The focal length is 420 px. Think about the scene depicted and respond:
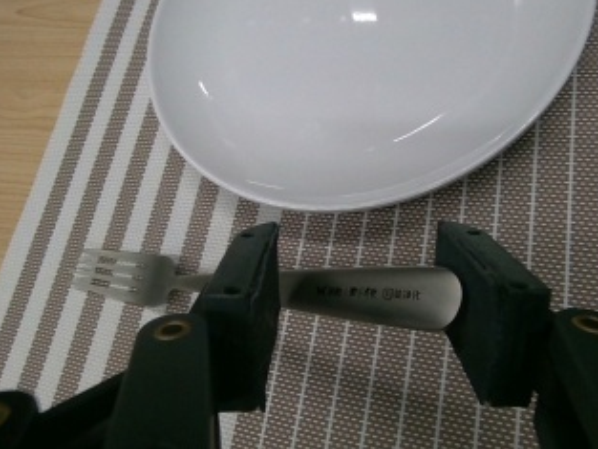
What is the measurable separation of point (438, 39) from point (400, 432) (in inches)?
6.55

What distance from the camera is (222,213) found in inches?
7.71

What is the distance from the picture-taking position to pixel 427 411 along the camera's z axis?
0.146 metres

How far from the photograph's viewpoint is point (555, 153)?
0.519ft

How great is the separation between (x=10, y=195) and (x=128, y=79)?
0.093m

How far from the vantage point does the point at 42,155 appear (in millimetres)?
243

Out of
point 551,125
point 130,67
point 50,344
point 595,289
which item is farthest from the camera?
point 130,67

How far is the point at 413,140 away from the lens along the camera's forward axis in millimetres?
174

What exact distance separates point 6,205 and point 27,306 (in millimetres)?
64

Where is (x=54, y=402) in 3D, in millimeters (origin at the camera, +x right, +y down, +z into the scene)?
(-111, 81, 194)

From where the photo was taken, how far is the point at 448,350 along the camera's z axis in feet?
0.491

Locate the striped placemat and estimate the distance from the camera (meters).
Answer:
(589, 205), 0.149 meters

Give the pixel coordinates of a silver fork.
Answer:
(379, 291)

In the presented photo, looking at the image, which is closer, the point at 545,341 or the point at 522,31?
the point at 545,341

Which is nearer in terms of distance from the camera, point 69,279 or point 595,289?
point 595,289

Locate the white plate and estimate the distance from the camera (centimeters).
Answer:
[369, 83], 18.9 centimeters

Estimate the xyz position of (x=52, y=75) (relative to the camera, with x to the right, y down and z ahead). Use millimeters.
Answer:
(-150, -91, 261)

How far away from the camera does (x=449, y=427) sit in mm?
142

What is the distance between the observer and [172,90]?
0.206 m
